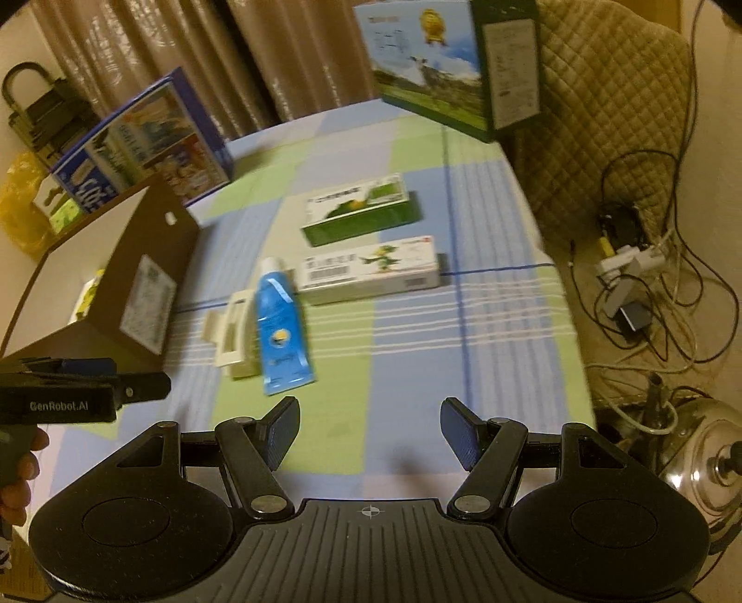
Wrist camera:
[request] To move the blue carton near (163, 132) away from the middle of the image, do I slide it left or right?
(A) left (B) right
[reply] A
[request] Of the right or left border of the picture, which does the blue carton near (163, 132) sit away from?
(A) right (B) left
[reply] A
